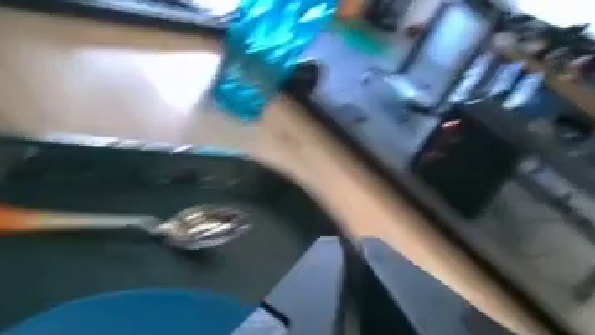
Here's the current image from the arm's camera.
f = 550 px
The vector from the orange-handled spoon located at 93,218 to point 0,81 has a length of 15.5 centimetres.
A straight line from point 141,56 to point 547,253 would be 327.1 centimetres long.
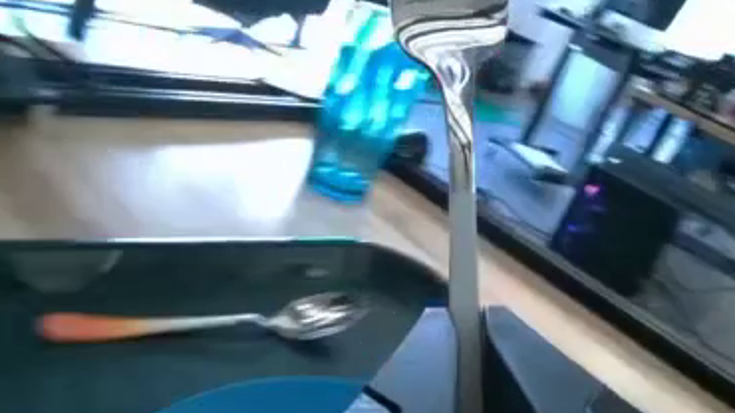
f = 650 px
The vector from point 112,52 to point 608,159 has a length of 297.6 centimetres.
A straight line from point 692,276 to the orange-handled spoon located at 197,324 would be 354.6 centimetres long.
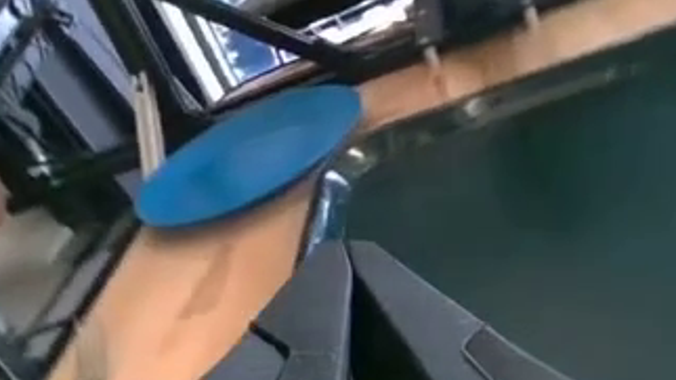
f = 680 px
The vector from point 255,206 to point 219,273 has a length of 9.4 centimetres.
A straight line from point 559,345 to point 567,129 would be 20.6 centimetres long.
